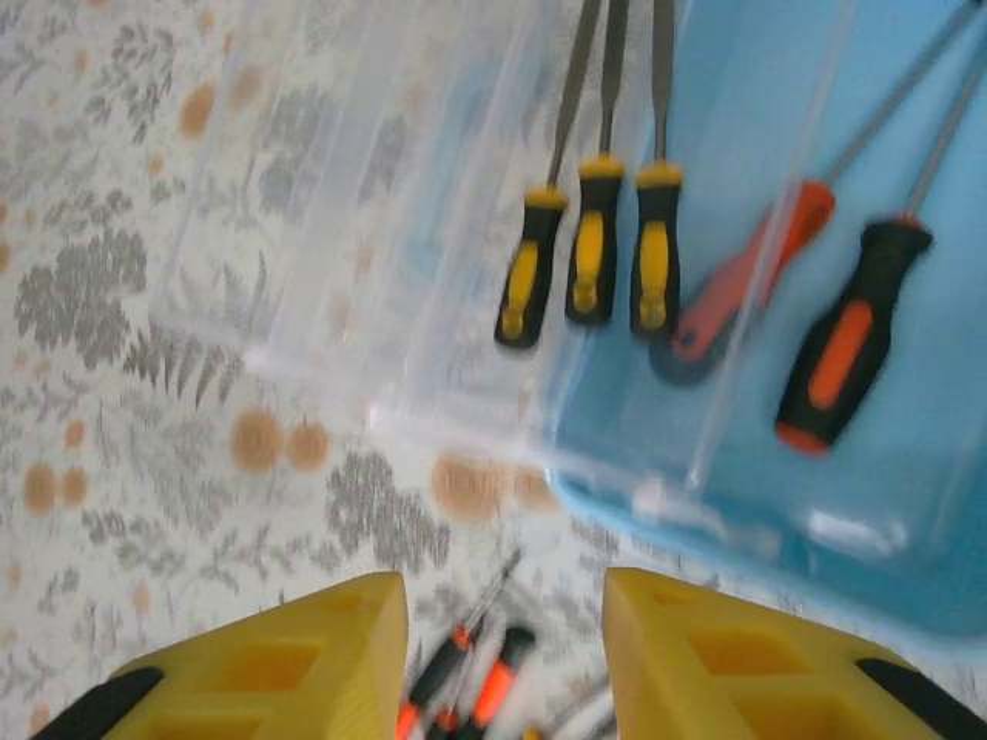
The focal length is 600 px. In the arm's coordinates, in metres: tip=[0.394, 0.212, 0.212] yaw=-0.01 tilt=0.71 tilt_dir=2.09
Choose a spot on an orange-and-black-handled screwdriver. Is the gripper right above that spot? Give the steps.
Orange-and-black-handled screwdriver: pixel (518, 639)
Going straight down, the gripper lands at: (647, 523)
Offset right in the picture ≈ -0.074 m
Offset up in the picture ≈ -0.061 m
Picture right, in the arm's axes = (cos(yaw), sin(yaw)) = (cos(-0.01), sin(-0.01)) = (1.000, -0.010)
Picture up, in the arm's axes = (-sin(yaw), cos(yaw)) = (0.010, 1.000)
Move = offset right * picture right + offset up * picture up = -0.074 * (1.000, -0.010) + (-0.061) * (0.010, 1.000) = (-0.075, -0.060) m
Goal = tip + move = (0.394, 0.212) + (-0.075, -0.060) = (0.319, 0.152) m
Length of the move = sqrt((-0.075)^2 + (-0.060)^2) = 0.096 m
Lined up (within 0.02 m)? 0.096 >= 0.02, so no
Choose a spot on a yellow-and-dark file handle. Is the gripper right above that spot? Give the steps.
Yellow-and-dark file handle: pixel (529, 278)
Going straight down, the gripper lands at: (647, 523)
Offset right in the picture ≈ -0.033 m
Offset up in the picture ≈ 0.086 m
Picture right, in the arm's axes = (cos(yaw), sin(yaw)) = (cos(-0.01), sin(-0.01)) = (1.000, -0.010)
Picture up, in the arm's axes = (-sin(yaw), cos(yaw)) = (0.010, 1.000)
Move = offset right * picture right + offset up * picture up = -0.033 * (1.000, -0.010) + 0.086 * (0.010, 1.000) = (-0.032, 0.086) m
Goal = tip + move = (0.394, 0.212) + (-0.032, 0.086) = (0.362, 0.298) m
Length of the move = sqrt((-0.032)^2 + 0.086^2) = 0.092 m
Lined up (within 0.02 m)? 0.092 >= 0.02, so no
